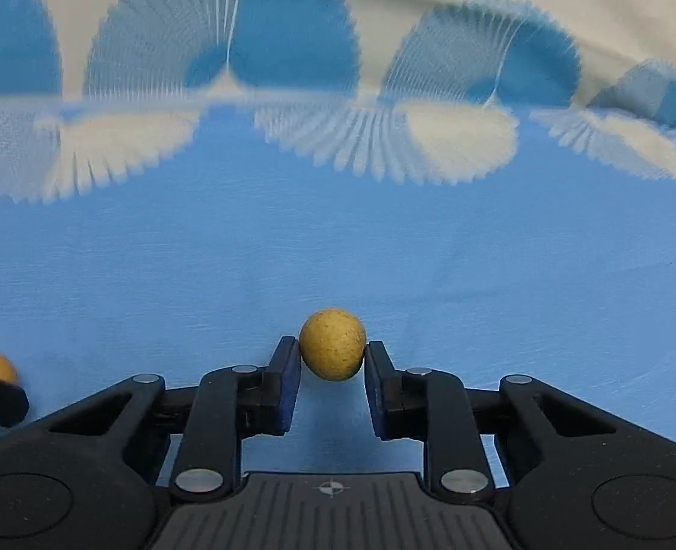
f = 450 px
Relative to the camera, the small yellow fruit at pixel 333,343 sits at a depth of 141 millimeters.
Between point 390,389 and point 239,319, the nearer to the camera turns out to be point 390,389.
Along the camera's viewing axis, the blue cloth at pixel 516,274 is 259 millimeters out.
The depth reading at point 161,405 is 87 millimeters.
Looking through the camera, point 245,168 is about 316 millimeters away.
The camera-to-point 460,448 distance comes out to 68 millimeters.
